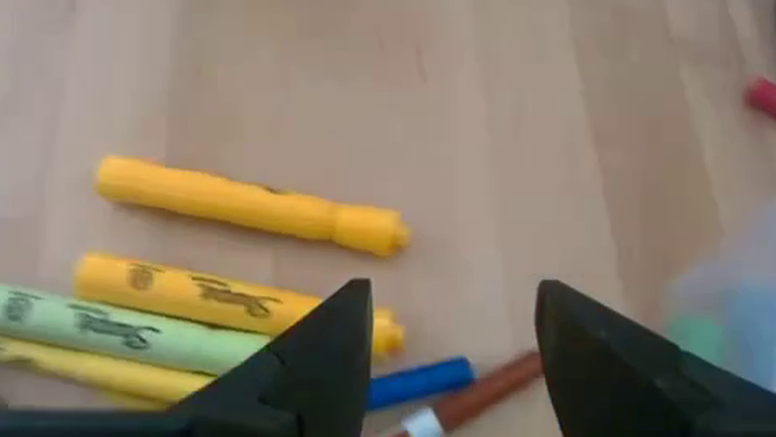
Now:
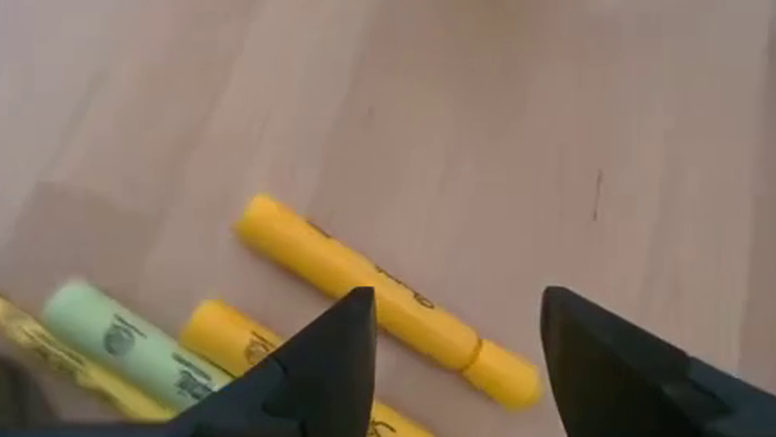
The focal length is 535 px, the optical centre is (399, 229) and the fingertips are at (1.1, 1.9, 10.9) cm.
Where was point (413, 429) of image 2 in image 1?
[301, 298]
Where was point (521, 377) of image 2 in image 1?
[380, 225]
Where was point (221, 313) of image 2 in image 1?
[102, 260]
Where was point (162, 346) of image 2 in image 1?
[57, 300]
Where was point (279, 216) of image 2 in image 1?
[129, 169]
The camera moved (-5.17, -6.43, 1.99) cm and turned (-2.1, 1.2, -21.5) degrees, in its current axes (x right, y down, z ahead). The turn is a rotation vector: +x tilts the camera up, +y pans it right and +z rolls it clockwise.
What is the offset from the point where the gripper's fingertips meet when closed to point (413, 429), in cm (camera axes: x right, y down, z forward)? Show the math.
Same point in image 1: (301, 298)
Lens distortion: small
With the camera's turn undone = (301, 298) rotated by (2.1, -1.2, 21.5) degrees = (275, 236)
Parallax in y = 236 − 429 = -193 px
Pixels from centre = 236 − 229 = 7 px
Depth = (focal length × move down − pixels from centre × move ahead) ÷ parallax = (535 × (-6.43) − 7 × 1.99) ÷ (-193) = (-3440.05 − 13.93) ÷ (-193) = -3453.98 ÷ (-193) = 17.9 cm
Right of the camera = (x − centre x) × depth ÷ focal length = (413 − 399) × 17.9 ÷ 535 = 0.5 cm
Down from the camera = (y − centre y) × depth ÷ focal length = (429 − 229) × 17.9 ÷ 535 = 6.7 cm
From the fingertips = (right, down, depth) − fingertips = (0.5, 6.7, 17.9) − (1.1, 1.9, 10.9) = (-0.6, 4.8, 7.0) cm
Between the fingers? no
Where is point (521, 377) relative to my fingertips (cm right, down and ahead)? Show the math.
Same point in image 1: (380, 225)
Lens distortion: small
With the camera's turn undone = (380, 225) rotated by (2.1, -1.2, 21.5) degrees = (375, 197)
Parallax in y = 197 − 377 = -180 px
Pixels from centre = 197 − 229 = -32 px
Depth = (focal length × move down − pixels from centre × move ahead) ÷ parallax = (535 × (-6.43) − (-32) × 1.99) ÷ (-180) = (-3440.05 − (-63.68)) ÷ (-180) = -3376.37 ÷ (-180) = 18.8 cm
Right of the camera = (x − centre x) × depth ÷ focal length = (521 − 399) × 18.8 ÷ 535 = 4.3 cm
Down from the camera = (y − centre y) × depth ÷ focal length = (377 − 229) × 18.8 ÷ 535 = 5.2 cm
From the fingertips = (right, down, depth) − fingertips = (4.3, 5.2, 18.8) − (1.1, 1.9, 10.9) = (3.2, 3.3, 7.9) cm
Between the fingers? no
